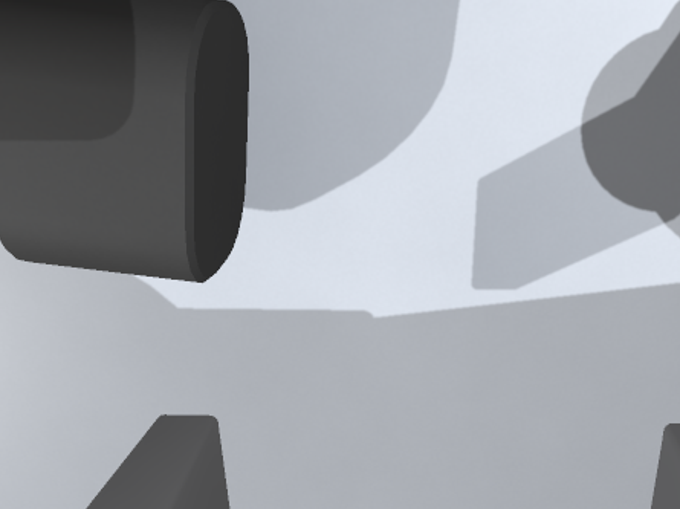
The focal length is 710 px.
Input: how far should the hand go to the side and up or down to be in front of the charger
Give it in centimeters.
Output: 4.7 centimetres to the left; 5.3 centimetres up
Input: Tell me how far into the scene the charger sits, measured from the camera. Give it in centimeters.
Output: 9.8 centimetres
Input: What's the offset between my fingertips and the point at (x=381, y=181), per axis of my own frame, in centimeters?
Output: 1.2 centimetres to the left; 3.6 centimetres up; 4.2 centimetres forward
